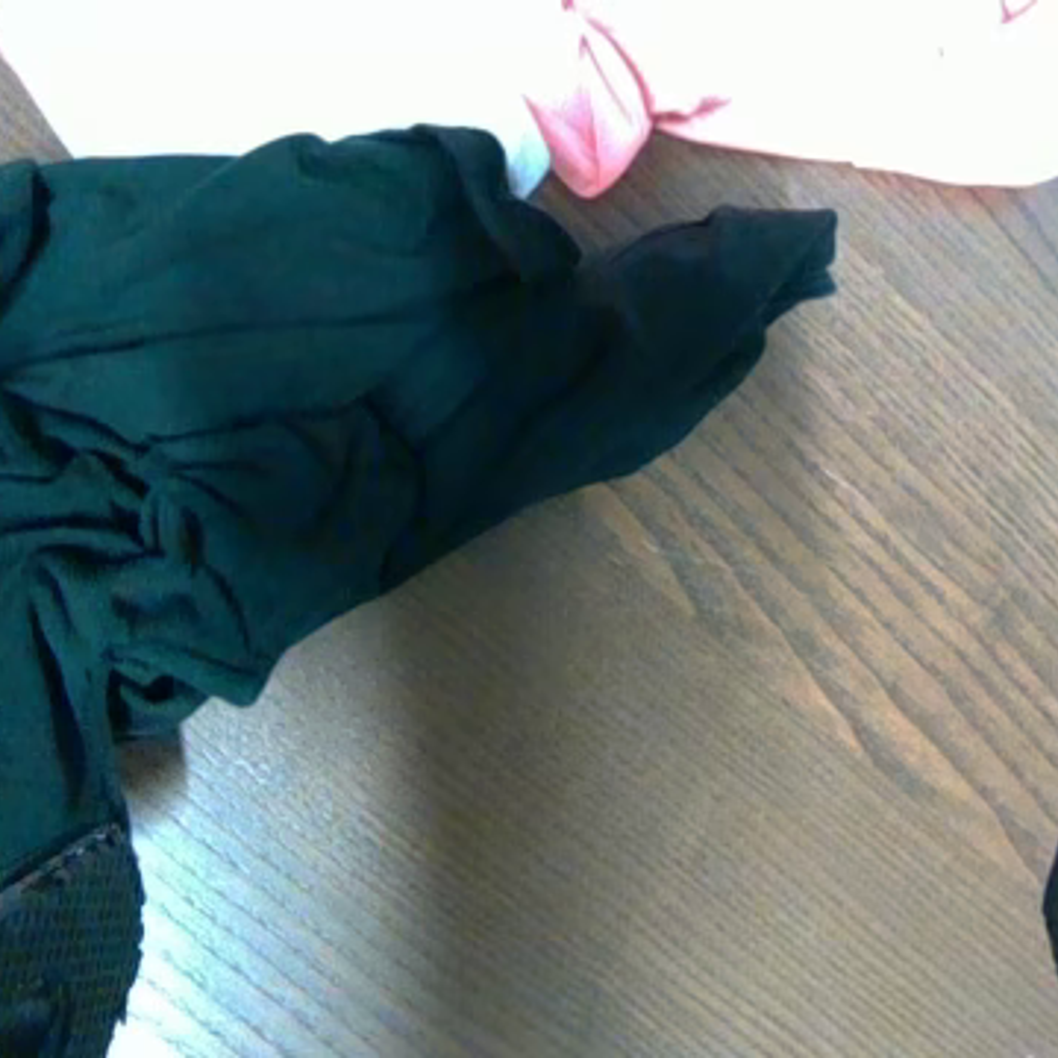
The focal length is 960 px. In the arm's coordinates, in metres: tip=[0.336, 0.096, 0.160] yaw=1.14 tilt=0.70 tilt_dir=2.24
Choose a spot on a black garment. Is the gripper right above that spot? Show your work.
Black garment: pixel (127, 401)
Spot straight below the gripper: (341, 747)
Gap right in the image ≈ -0.054 m
Gap up in the image ≈ 0.074 m
Image right, in the arm's axes = (cos(yaw), sin(yaw)) = (cos(1.14), sin(1.14)) = (0.418, 0.909)
Image up, in the arm's axes = (-sin(yaw), cos(yaw)) = (-0.909, 0.418)
Move = gap right × image right + gap up × image up = -0.054 × (0.418, 0.909) + 0.074 × (-0.909, 0.418) = (-0.090, -0.018) m
New position = tip + move = (0.336, 0.096) + (-0.090, -0.018) = (0.246, 0.078) m
Distance to move = √((-0.090)² + (-0.018)²) = 0.092 m
Lined up (within 0.02 m)? 0.092 ≥ 0.02, so no
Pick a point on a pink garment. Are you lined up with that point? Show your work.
Pink garment: pixel (930, 89)
Spot straight below the gripper: (341, 747)
Gap right in the image ≈ 0.188 m
Gap up in the image ≈ 0.223 m
Image right, in the arm's axes = (cos(yaw), sin(yaw)) = (cos(1.14), sin(1.14)) = (0.418, 0.909)
Image up, in the arm's axes = (-sin(yaw), cos(yaw)) = (-0.909, 0.418)
Move = gap right × image right + gap up × image up = 0.188 × (0.418, 0.909) + 0.223 × (-0.909, 0.418) = (-0.124, 0.264) m
New position = tip + move = (0.336, 0.096) + (-0.124, 0.264) = (0.212, 0.360) m
Distance to move = √((-0.124)² + 0.264²) = 0.292 m
Lined up (within 0.02 m)? 0.292 ≥ 0.02, so no
